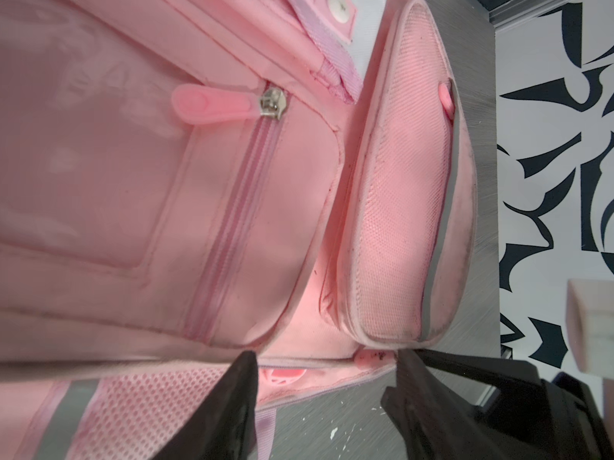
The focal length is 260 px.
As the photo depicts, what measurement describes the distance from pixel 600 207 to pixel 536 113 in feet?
0.702

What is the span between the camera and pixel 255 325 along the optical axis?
122mm

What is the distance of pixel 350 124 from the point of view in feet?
0.430

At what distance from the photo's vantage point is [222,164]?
10.8cm

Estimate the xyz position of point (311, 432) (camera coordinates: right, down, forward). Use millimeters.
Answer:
(5, 183, 255)

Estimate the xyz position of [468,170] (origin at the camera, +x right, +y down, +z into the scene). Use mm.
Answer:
(152, -53, 232)

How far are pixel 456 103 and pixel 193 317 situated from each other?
9.89 inches

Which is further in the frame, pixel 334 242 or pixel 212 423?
pixel 334 242

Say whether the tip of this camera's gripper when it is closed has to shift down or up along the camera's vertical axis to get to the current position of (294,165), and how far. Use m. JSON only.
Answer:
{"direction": "up", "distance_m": 0.076}

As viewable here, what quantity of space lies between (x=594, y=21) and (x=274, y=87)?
688mm

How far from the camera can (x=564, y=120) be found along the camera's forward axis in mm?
480

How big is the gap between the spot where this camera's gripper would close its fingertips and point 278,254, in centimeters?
5.0

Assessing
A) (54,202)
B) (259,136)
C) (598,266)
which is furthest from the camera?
(598,266)

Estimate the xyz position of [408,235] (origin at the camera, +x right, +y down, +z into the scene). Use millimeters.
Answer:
(67, 3, 165)

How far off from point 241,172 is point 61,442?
0.114 metres

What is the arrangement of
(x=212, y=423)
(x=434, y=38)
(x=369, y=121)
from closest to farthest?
(x=212, y=423) → (x=369, y=121) → (x=434, y=38)

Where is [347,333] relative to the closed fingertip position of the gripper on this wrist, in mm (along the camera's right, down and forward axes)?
(15, 0, 34)

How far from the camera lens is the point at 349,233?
0.401ft

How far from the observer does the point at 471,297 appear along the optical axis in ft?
1.586

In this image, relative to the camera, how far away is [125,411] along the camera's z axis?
109mm

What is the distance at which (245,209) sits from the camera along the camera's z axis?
114 millimetres

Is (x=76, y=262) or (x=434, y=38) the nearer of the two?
(x=76, y=262)

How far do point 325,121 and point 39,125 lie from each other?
0.102 m

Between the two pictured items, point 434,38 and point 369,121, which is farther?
point 434,38

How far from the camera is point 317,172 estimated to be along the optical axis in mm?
126

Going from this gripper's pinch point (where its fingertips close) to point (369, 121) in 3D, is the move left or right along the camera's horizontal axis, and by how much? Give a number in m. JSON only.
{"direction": "right", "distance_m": 0.028}

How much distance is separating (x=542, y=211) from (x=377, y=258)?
0.622m
